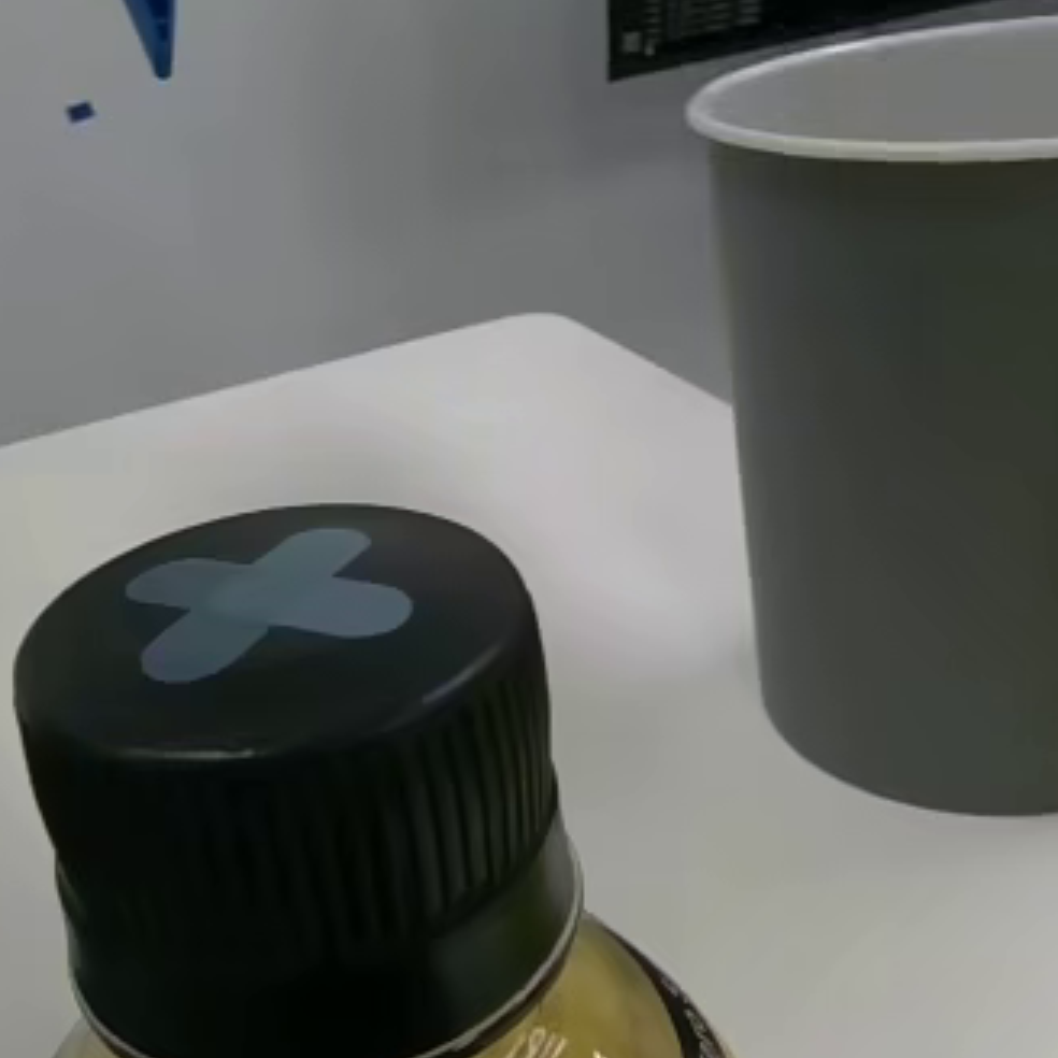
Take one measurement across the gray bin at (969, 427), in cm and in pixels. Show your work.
Actual span: about 28.9 cm
Opposite edges: (938, 30), (1010, 814)
Span in the image = sqrt((1010 - 938)^2 + (814 - 30)^2) = 787 px
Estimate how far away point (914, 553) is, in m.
0.394
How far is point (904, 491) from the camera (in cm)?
38.3
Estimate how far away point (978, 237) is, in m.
0.324
